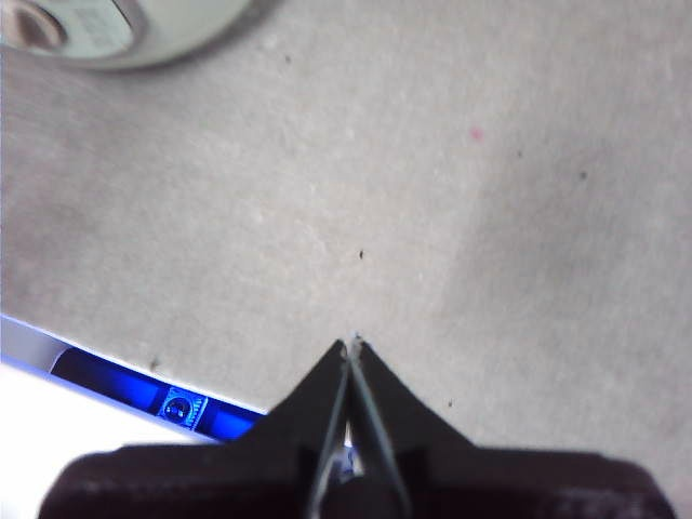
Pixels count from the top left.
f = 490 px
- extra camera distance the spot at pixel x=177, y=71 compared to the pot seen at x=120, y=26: 8.0 cm
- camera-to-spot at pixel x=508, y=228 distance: 37.6 cm
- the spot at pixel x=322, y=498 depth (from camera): 8.3 cm
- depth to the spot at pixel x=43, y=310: 34.1 cm
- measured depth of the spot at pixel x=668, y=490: 35.0 cm
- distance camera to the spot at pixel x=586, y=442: 35.2 cm
